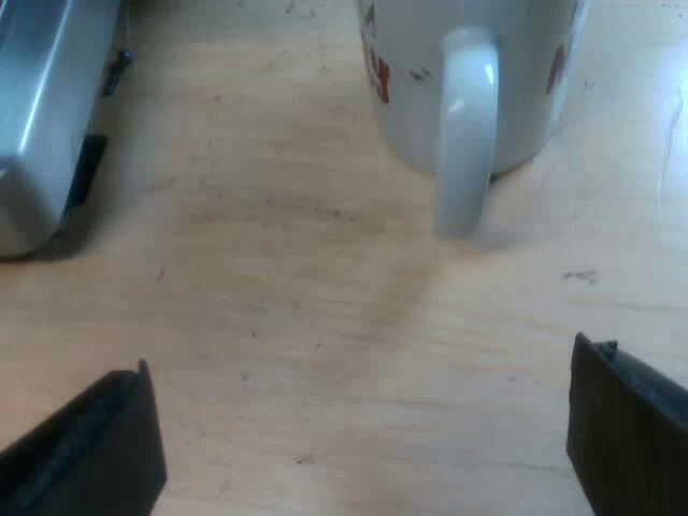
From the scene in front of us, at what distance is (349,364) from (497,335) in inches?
2.13

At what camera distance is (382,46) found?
0.715 ft

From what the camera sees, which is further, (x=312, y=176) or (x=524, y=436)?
(x=312, y=176)

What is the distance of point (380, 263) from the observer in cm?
25.5

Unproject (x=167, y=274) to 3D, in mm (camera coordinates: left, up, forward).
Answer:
(75, -2, 265)

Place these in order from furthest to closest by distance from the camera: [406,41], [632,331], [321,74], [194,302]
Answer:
[321,74], [194,302], [632,331], [406,41]

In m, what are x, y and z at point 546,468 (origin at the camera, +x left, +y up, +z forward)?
(-0.063, -0.065, 0.215)

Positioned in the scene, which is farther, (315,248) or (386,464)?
(315,248)

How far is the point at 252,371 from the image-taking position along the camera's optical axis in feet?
0.797

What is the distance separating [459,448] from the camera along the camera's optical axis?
8.71 inches

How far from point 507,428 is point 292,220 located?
0.116m

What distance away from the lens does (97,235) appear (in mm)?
278

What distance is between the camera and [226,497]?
0.225 meters

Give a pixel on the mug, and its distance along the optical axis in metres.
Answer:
(473, 97), 0.187 metres

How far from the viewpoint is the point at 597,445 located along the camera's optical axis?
10.2cm

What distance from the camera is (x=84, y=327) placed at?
0.260 metres

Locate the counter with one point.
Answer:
(268,301)

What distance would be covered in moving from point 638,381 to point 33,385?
0.229 metres

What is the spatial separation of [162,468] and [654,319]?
0.609 ft
